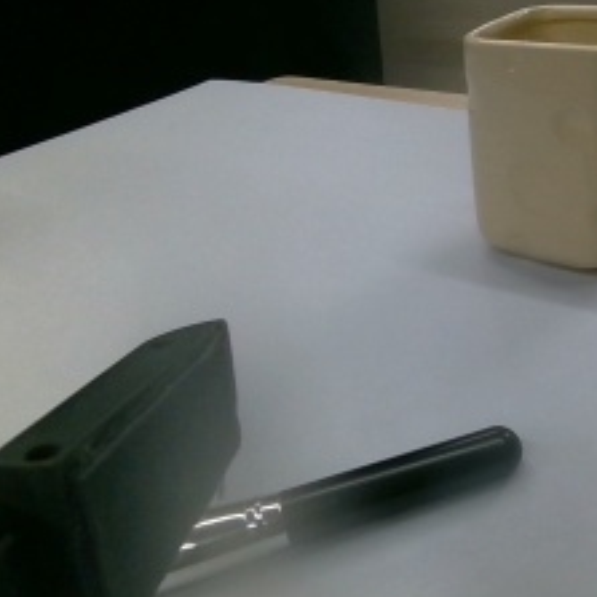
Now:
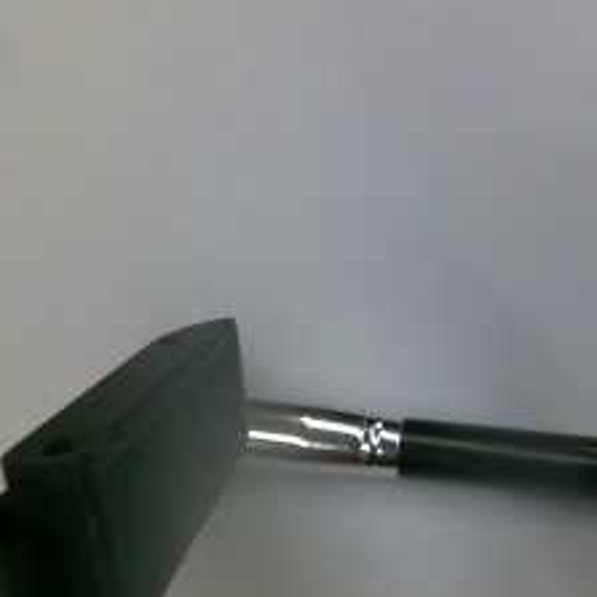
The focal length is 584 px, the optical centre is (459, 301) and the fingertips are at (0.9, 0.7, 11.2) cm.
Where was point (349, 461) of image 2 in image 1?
[242, 544]
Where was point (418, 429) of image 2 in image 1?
[299, 491]
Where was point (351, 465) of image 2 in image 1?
[244, 547]
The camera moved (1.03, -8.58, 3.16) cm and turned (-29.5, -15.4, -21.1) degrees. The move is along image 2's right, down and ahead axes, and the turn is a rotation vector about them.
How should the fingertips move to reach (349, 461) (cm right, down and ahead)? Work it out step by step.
In image 1: (242, 544)
Lens distortion: small
Corrected for the turn = (242, 544) rotated by (29.5, 15.4, 21.1) degrees = (402, 174)
Shift in y = 174 - 461 = -287 px
Pixels from centre = 174 - 301 = -127 px
Depth = (focal length * move down - pixels from centre * move ahead) / shift = (584 * (-8.58) - (-127) * 3.16) / (-287) = (-5010.72 - (-401.32)) / (-287) = -4609.4 / (-287) = 16.1 cm
Right of the camera = (x - centre x) * depth / focal length = (349 - 459) * 16.1 / 584 = -3.0 cm
Down from the camera = (y - centre y) * depth / focal length = (461 - 301) * 16.1 / 584 = 4.4 cm
Offset = (right, down, depth) - fingertips = (-3.0, 4.4, 16.1) - (0.9, 0.7, 11.2) = (-3.9, 3.7, 4.9) cm
Would the fingertips close on that exact spot? no
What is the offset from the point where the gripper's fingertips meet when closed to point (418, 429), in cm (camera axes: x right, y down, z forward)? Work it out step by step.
In image 1: (299, 491)
Lens distortion: small
Corrected for the turn = (299, 491) rotated by (29.5, 15.4, 21.1) degrees = (461, 147)
Shift in y = 147 - 429 = -282 px
Pixels from centre = 147 - 301 = -154 px
Depth = (focal length * move down - pixels from centre * move ahead) / shift = (584 * (-8.58) - (-154) * 3.16) / (-282) = (-5010.72 - (-486.64)) / (-282) = -4524.08 / (-282) = 16.0 cm
Right of the camera = (x - centre x) * depth / focal length = (418 - 459) * 16.0 / 584 = -1.1 cm
Down from the camera = (y - centre y) * depth / focal length = (429 - 301) * 16.0 / 584 = 3.5 cm
Offset = (right, down, depth) - fingertips = (-1.1, 3.5, 16.0) - (0.9, 0.7, 11.2) = (-2.0, 2.8, 4.8) cm
Would the fingertips close on that exact spot? no
